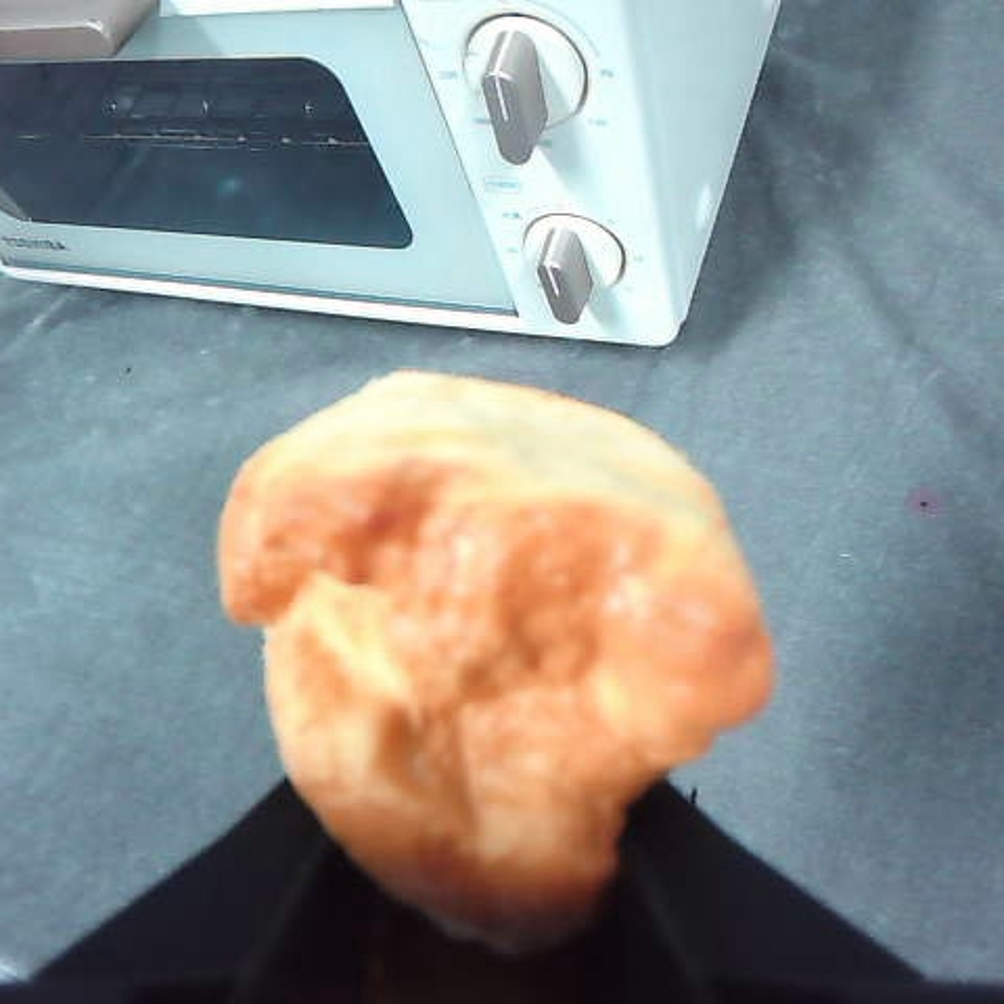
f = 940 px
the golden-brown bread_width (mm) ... 45
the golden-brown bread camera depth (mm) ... 74
